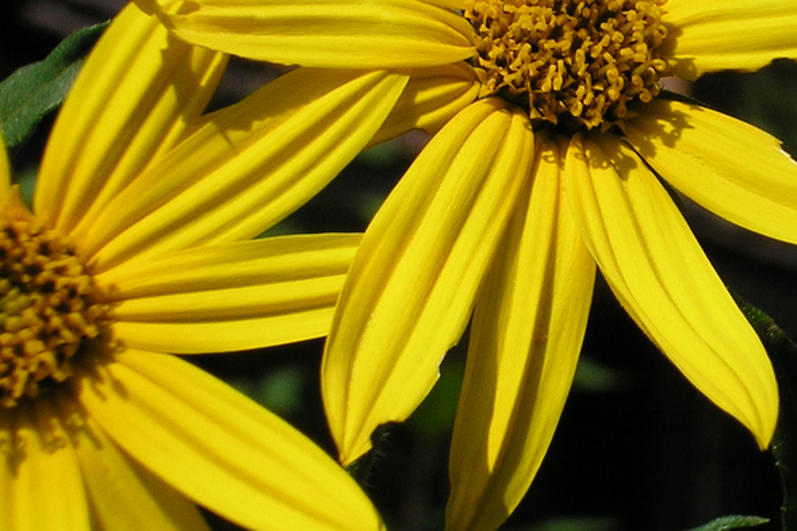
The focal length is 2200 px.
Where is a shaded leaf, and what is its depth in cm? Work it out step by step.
Location: (41, 85)
Edge pixels: (2, 135), (99, 23)
Size in pixels = sqrt((99 - 2)**2 + (135 - 23)**2) = 148 px
Actual size ~ 1.3 cm
Distance from the camera = focal length * actual size / size in pixels = 2200 * 1.3 / 148 = 19.3 cm
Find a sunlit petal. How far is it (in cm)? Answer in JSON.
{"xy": [520, 357], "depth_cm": 17.0}
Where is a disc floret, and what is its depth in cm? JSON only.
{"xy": [10, 312], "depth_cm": 17.2}
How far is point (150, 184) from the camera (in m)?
0.173
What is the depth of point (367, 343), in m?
0.164
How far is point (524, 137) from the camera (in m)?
0.185
